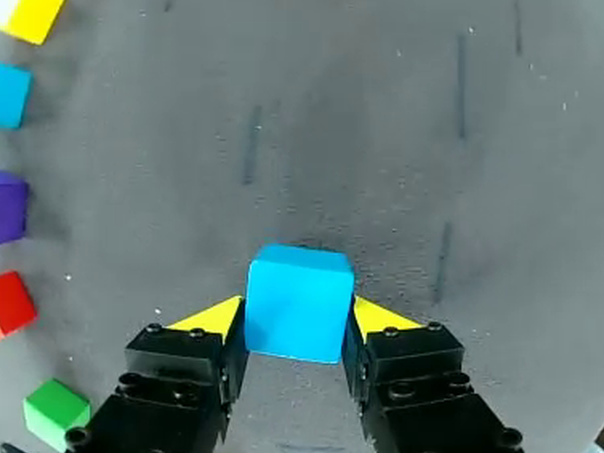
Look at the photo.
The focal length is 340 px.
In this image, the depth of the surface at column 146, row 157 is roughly 12.7 cm.
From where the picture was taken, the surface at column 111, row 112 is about 12.4 cm away.
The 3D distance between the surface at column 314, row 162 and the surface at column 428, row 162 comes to 4.5 cm.
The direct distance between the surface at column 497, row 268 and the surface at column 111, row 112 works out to 18.1 cm.
